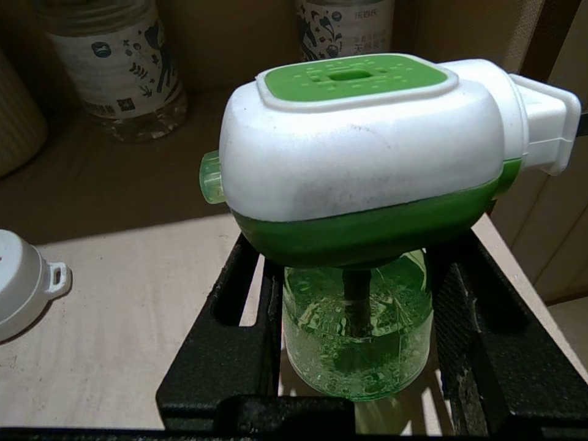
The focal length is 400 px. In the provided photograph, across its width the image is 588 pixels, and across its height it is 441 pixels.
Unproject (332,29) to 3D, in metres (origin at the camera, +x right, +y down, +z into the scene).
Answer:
(0.024, -0.120, 0.247)

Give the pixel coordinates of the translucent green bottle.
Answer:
(358,331)

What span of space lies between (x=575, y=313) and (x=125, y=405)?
1072 millimetres

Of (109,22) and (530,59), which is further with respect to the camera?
(109,22)

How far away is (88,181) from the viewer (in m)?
0.268

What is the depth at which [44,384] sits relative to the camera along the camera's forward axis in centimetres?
18.0

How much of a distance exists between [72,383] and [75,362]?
10mm

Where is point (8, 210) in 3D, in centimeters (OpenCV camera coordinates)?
(-17.6, -0.6, 25.6)

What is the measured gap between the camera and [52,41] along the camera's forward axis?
9.42 inches

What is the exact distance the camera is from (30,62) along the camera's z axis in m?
0.297

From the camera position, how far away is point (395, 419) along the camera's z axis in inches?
6.13

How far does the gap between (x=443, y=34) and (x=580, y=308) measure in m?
0.972

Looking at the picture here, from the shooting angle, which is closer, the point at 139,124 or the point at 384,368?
the point at 384,368

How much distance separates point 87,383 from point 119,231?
0.088m

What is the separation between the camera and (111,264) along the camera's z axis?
22.1cm

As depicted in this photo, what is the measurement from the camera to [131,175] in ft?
0.882

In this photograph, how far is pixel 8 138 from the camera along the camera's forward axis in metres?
0.266

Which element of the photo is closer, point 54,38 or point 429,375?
point 429,375
